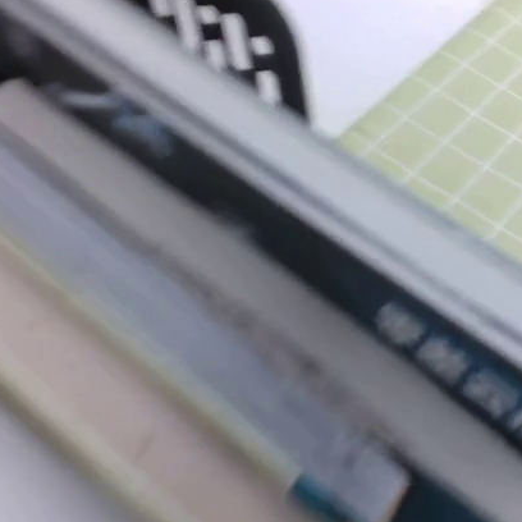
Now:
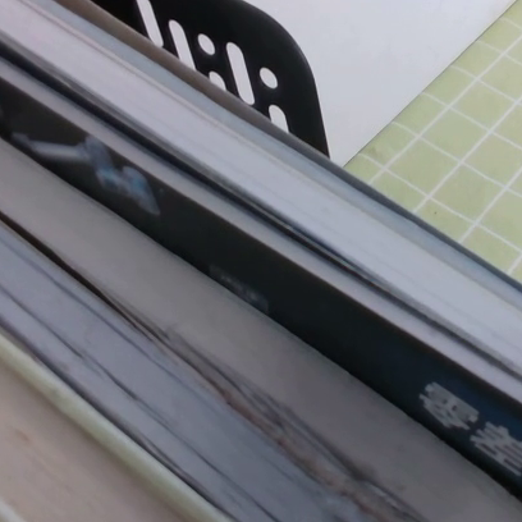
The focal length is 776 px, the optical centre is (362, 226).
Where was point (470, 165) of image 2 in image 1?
[453, 145]
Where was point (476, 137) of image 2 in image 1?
[461, 119]
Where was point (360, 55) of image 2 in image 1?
[349, 37]
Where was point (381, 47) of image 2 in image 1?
[370, 31]
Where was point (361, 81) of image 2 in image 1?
[351, 61]
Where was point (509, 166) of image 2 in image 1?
[491, 147]
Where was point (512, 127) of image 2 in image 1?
[495, 110]
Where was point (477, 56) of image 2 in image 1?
[466, 43]
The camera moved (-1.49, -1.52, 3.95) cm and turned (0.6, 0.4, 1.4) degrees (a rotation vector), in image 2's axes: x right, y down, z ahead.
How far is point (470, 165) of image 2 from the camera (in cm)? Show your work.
In image 1: (453, 145)
Lens distortion: small
Corrected for the turn = (453, 145) rotated by (-0.6, -0.4, -1.4) degrees = (446, 151)
Disparity in x = 446 − 470 = -24 px
Pixels from centre = 446 − 362 = 84 px
Depth = (focal length × move right − pixels from centre × move ahead) / disparity = (776 × (-1.49) − 84 × 3.95) / (-24) = (-1156.24 − 331.8) / (-24) = -1488.04 / (-24) = 62.0 cm
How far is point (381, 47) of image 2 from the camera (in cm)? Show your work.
In image 1: (370, 31)
Lens distortion: small
Corrected for the turn = (370, 31) rotated by (-0.6, -0.4, -1.4) degrees = (360, 40)
Disparity in x = 360 − 381 = -21 px
Pixels from centre = 360 − 362 = -2 px
Depth = (focal length × move right − pixels from centre × move ahead) / disparity = (776 × (-1.49) − (-2) × 3.95) / (-21) = (-1156.24 − (-7.9)) / (-21) = -1148.34 / (-21) = 54.7 cm
